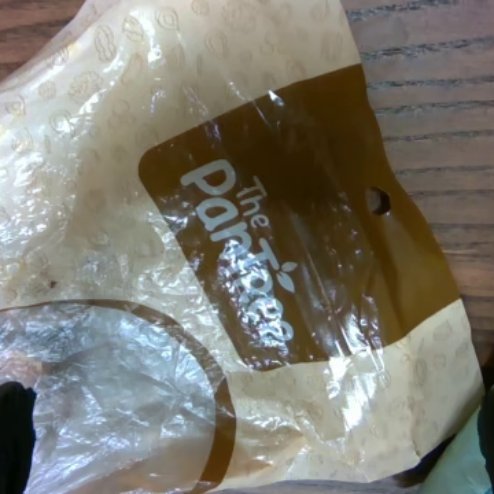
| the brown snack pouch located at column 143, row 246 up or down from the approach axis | up |
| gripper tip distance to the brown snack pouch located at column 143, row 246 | 5.3 cm |
